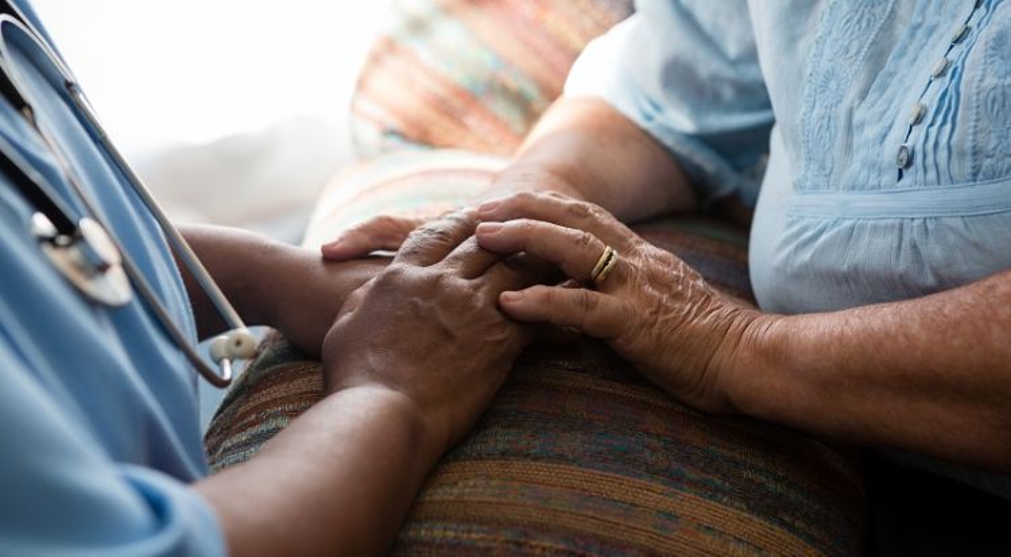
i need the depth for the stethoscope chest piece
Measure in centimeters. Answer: 62.7 cm
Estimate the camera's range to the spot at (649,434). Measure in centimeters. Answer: 78.6 cm
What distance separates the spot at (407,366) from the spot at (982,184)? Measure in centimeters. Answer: 33.7 cm
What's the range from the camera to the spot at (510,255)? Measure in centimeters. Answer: 85.1 cm
